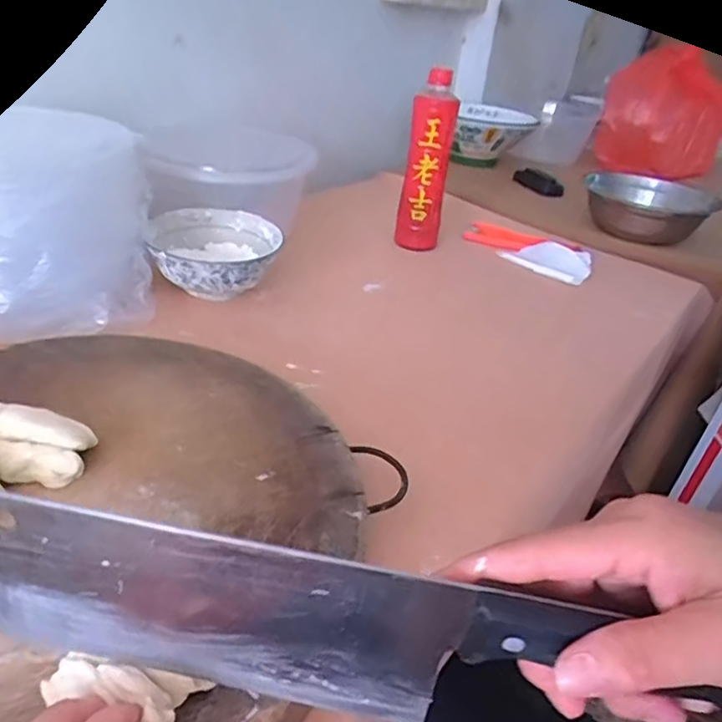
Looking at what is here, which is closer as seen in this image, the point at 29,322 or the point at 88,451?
the point at 88,451

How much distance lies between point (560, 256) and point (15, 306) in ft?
2.219

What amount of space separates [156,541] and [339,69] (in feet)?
3.466

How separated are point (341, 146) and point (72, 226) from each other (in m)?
0.855

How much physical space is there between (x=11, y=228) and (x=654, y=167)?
1297 mm

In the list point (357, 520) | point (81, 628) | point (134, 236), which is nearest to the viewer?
point (81, 628)

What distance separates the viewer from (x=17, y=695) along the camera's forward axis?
252mm

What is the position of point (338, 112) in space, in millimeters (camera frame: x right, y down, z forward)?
(-44, -493, 1189)

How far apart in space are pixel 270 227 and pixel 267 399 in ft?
1.025

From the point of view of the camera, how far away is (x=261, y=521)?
1.148ft

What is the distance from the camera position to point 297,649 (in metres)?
0.230

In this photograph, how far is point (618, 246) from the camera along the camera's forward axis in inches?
36.91

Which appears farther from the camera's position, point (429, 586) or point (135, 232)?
point (135, 232)

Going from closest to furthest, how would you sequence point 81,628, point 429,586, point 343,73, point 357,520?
point 429,586 → point 81,628 → point 357,520 → point 343,73

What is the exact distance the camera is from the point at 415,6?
1100mm

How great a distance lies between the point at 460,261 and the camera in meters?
0.851

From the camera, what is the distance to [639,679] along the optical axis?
185mm

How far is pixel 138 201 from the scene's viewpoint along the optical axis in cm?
59.4

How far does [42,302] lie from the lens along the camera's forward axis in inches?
20.56

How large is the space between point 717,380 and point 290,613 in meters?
0.789

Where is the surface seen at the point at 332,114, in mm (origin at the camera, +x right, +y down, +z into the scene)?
(-57, -487, 1183)

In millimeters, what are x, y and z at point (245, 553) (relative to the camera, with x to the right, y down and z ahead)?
(-40, 67, 210)

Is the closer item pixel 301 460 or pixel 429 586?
pixel 429 586
